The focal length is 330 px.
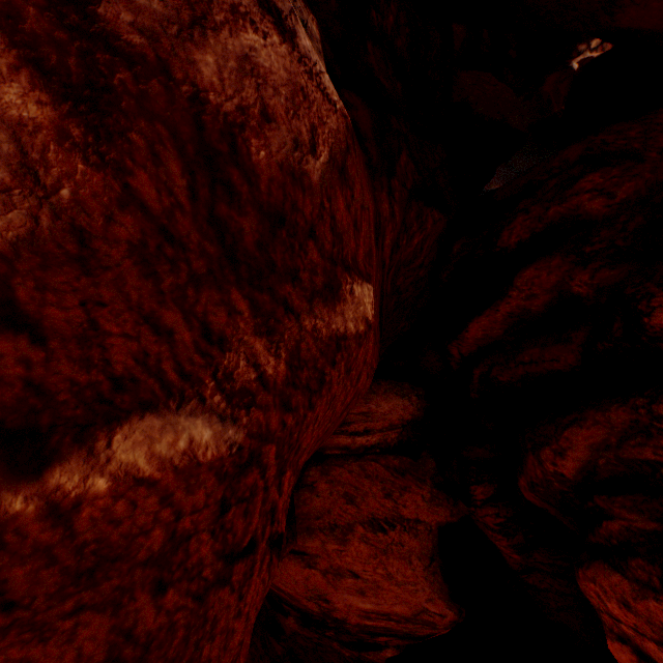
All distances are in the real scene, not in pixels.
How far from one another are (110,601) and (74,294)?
1528 millimetres

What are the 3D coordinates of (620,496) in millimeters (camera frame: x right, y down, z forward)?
(3519, 2015, 4043)

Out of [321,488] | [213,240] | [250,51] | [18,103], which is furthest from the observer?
[321,488]

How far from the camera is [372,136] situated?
438 centimetres

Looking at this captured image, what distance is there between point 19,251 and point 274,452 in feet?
6.35

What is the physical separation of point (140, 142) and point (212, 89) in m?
0.64

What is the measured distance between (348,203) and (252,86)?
4.30 feet

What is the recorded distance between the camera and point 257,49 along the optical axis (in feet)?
7.33

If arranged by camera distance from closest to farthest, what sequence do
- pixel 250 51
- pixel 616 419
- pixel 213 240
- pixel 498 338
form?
pixel 213 240 < pixel 250 51 < pixel 616 419 < pixel 498 338

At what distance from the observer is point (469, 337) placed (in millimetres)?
6969

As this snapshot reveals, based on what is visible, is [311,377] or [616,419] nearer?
[311,377]

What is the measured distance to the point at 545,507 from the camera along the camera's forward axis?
5.79 m

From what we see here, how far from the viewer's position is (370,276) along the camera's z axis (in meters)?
3.80

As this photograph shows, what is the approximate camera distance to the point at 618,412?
13.8 ft

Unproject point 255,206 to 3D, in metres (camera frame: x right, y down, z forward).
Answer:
(-0.52, -0.85, 2.26)

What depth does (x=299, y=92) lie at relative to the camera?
2572 mm

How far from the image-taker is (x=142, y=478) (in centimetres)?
164

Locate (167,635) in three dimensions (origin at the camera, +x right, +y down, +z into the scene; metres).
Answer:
(-0.98, 1.82, 1.99)

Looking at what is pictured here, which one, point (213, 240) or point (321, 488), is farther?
point (321, 488)

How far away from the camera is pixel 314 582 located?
25.0ft

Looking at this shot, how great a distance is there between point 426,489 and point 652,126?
26.3 feet

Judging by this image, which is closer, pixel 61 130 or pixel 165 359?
pixel 61 130

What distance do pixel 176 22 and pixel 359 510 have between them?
8.64 meters
